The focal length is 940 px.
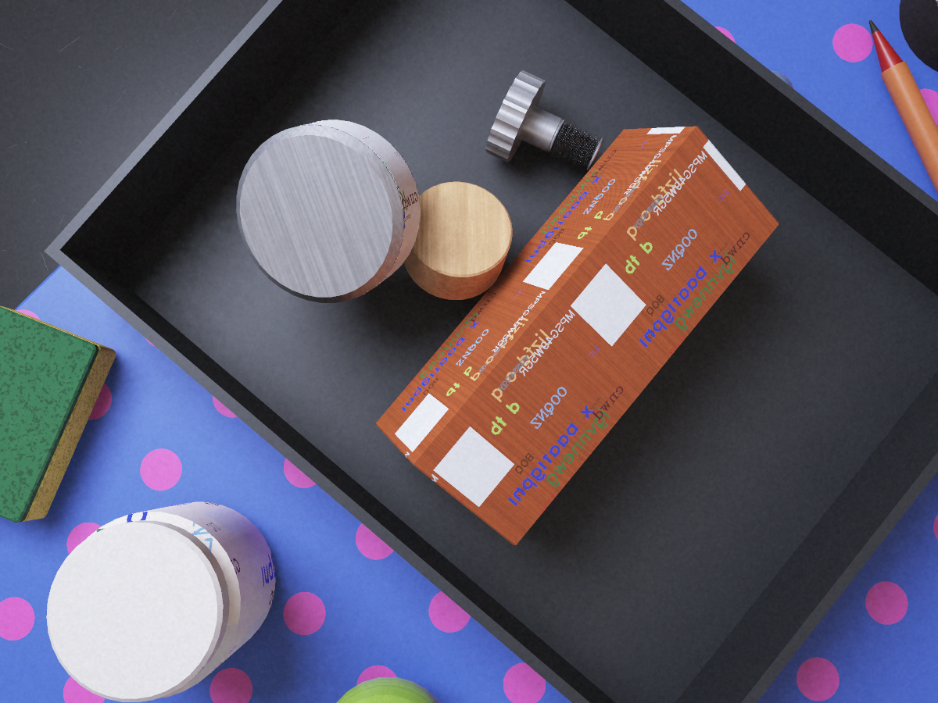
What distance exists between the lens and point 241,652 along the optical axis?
0.52 m

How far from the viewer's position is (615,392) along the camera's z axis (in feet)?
1.51

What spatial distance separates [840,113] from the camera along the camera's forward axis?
546 millimetres

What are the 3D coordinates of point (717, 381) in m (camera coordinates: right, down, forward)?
(0.139, 0.017, 0.527)

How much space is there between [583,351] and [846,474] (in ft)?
0.60

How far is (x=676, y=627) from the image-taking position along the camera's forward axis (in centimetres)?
51.4

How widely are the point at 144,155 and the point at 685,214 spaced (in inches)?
10.51

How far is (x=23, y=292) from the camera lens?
4.119ft

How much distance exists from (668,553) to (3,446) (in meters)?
0.36

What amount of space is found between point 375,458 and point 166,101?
3.046ft

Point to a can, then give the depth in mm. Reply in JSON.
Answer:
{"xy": [327, 210], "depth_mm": 440}

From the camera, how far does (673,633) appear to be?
1.685 feet

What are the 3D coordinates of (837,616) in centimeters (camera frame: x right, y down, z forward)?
(20.2, 14.5, 51.7)

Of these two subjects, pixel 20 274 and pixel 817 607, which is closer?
pixel 817 607

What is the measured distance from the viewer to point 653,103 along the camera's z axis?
54.3cm

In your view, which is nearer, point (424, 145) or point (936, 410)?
point (936, 410)

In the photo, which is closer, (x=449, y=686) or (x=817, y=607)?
(x=817, y=607)

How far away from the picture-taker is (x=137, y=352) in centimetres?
53.3

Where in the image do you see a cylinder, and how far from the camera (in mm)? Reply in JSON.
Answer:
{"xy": [459, 240], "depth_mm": 475}
